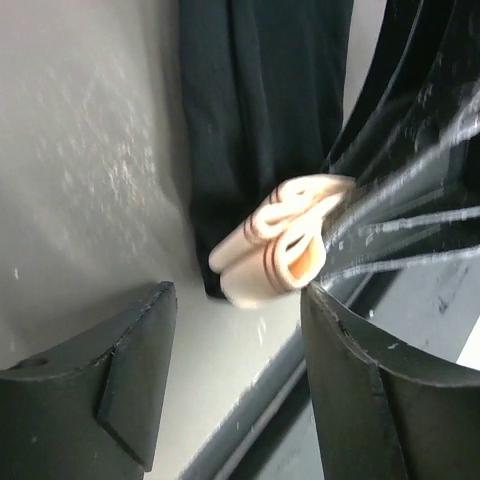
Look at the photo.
Is the orange cloth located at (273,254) rightward of where the gripper currently is?

Yes

What is the depth value of the orange cloth?

Seen from the camera, the orange cloth lies at a depth of 12.9 cm.

